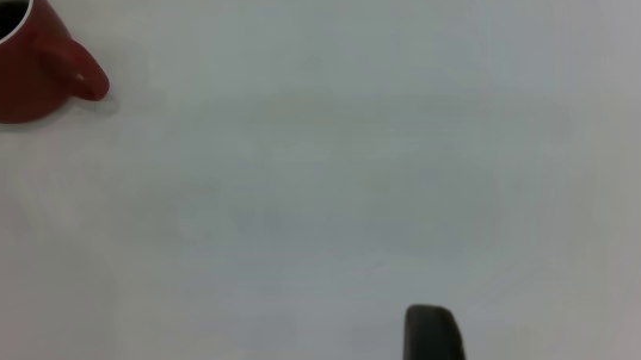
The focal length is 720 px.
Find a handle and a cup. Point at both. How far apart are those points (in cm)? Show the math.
Handle: pixel (68, 57), depth: about 52.1 cm
Cup: pixel (18, 78), depth: about 52.4 cm
Offset across the image: about 3.9 cm
Depth offset = 52.4 - 52.1 = 0.3 cm
Total distance = sqrt(offset across the image^2 + depth offset^2) = sqrt(3.9^2 + 0.3^2) = 3.9 cm
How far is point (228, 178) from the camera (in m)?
0.54
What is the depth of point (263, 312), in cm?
49.0
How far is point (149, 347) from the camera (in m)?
0.48
